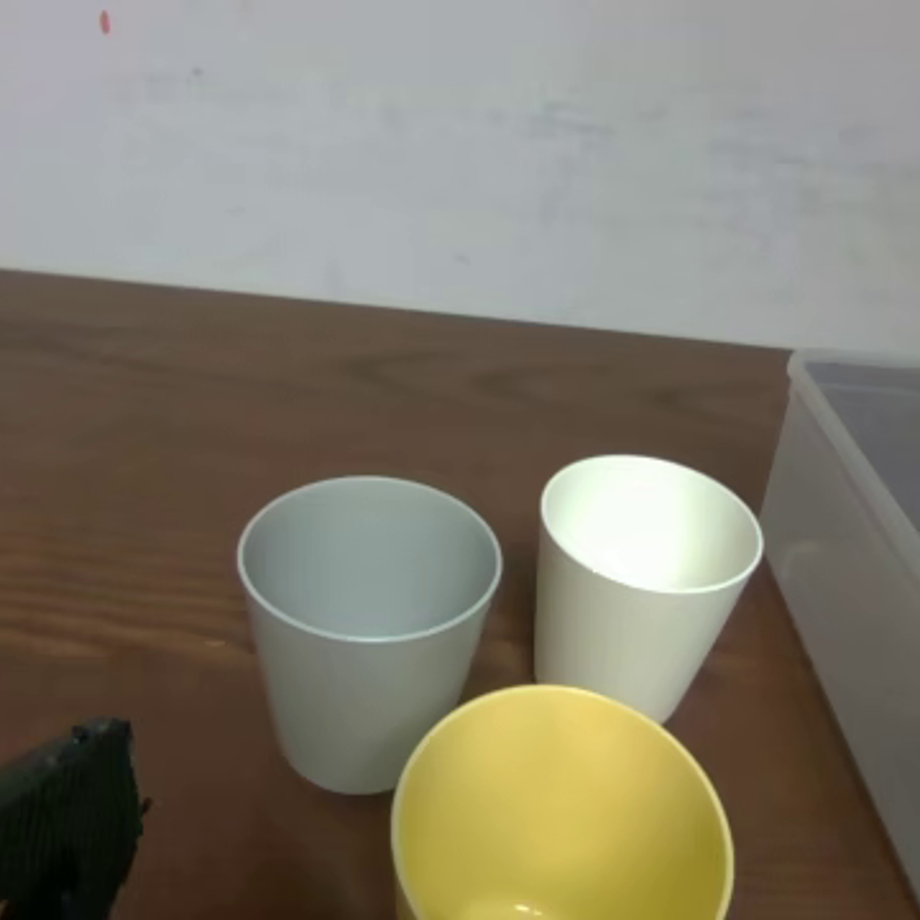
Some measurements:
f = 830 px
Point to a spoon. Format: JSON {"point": null}
